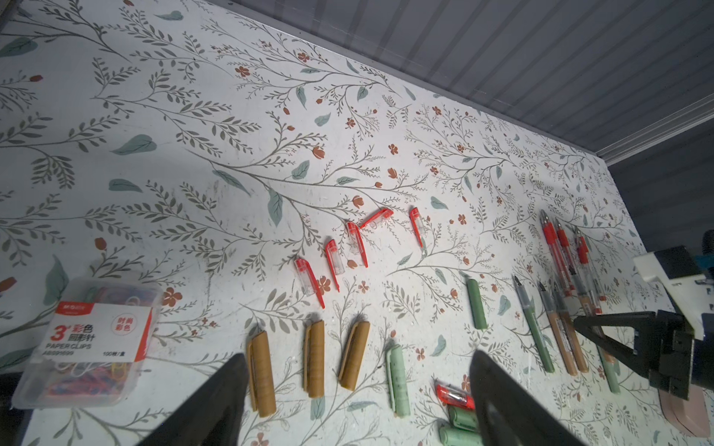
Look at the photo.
**I need the depth offset of the spot at (79, 237) relative to the spot at (60, 400), please. Use centimetres. Digits only.**
4.4

**how far is the spot at (429, 272) from the spot at (535, 153) in real life
Use centimetres. Digits only.**
42.6

**Looking at this photo, what's the depth of the spot at (399, 115)? Use centimetres. Digits only.**
39.6

**Which is further off, the spot at (286, 106) or the spot at (535, 153)?**
spot at (535, 153)

**What's the camera depth reading for the spot at (564, 385)? Use centimetres. Digits only.**
34.6

**Compute the depth of the spot at (429, 272) in camera coordinates. Use centimetres. Digits only.**
31.6

